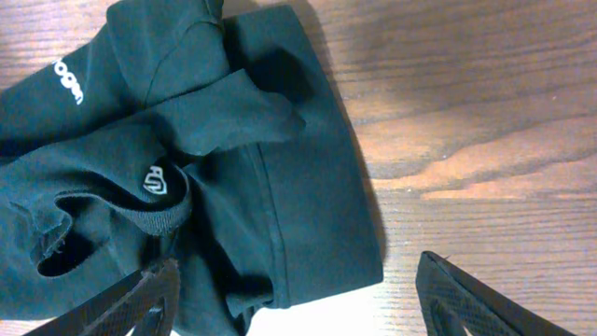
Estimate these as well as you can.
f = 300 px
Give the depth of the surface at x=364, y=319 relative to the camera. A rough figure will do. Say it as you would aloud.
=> Twenty-one centimetres
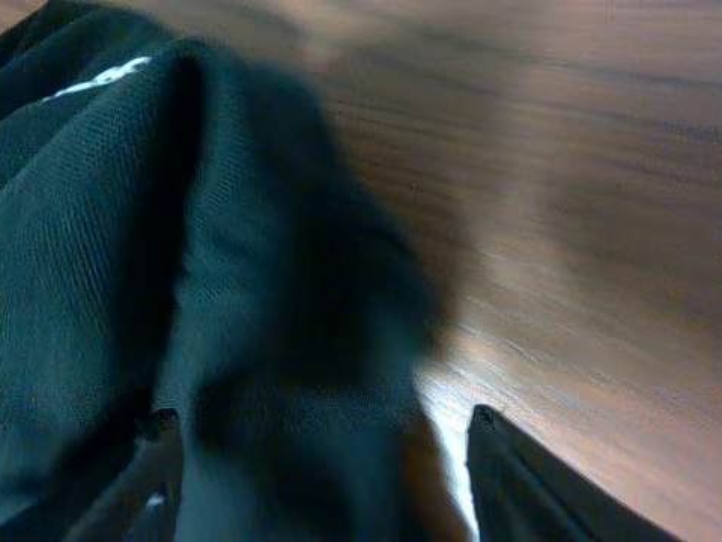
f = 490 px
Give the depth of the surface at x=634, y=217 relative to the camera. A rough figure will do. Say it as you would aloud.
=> Thirteen centimetres
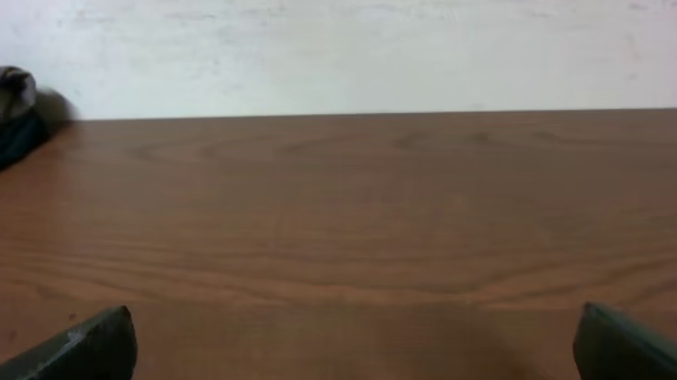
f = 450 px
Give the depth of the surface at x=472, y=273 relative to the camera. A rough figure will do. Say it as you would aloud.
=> Thirty-four centimetres
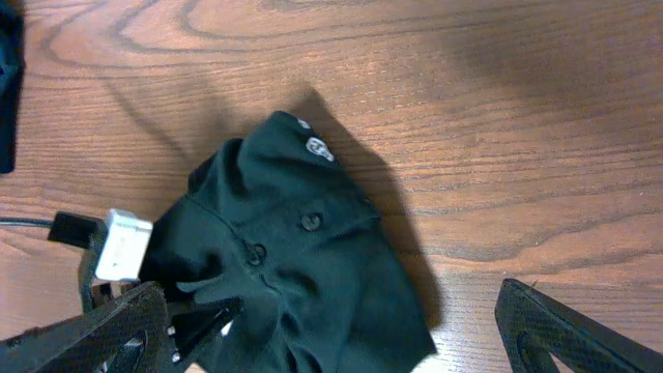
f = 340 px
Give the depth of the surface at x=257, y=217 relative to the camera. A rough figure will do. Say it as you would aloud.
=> Twenty-six centimetres
